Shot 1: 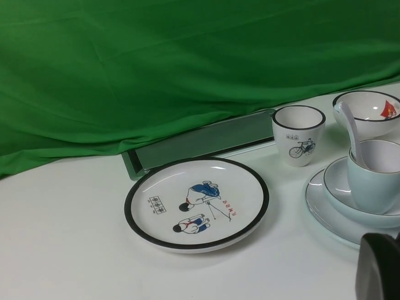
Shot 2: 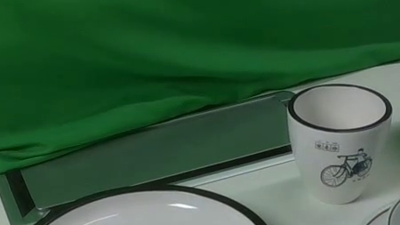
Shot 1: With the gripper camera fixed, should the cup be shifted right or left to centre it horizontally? left
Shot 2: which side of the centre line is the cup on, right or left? right
